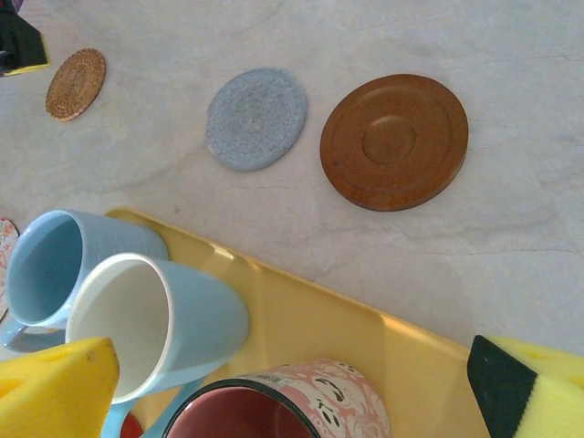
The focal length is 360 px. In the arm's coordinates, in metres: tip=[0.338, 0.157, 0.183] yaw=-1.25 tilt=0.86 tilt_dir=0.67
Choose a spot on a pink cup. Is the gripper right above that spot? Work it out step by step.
Pink cup: pixel (301, 401)
Where the gripper would land: (384, 347)
Offset right in the picture ≈ -0.019 m
Offset up in the picture ≈ -0.020 m
Picture right, in the arm's axes = (cos(yaw), sin(yaw)) = (cos(-1.25), sin(-1.25)) = (0.315, -0.949)
Picture up, in the arm's axes = (-sin(yaw), cos(yaw)) = (0.949, 0.315)
Move = offset right × picture right + offset up × picture up = -0.019 × (0.315, -0.949) + (-0.020) × (0.949, 0.315) = (-0.025, 0.012) m
New position = tip + move = (0.338, 0.157) + (-0.025, 0.012) = (0.313, 0.169) m
Distance to move = √((-0.025)² + 0.012²) = 0.028 m
Lined up (within 0.02 m)? 0.028 ≥ 0.02, so no
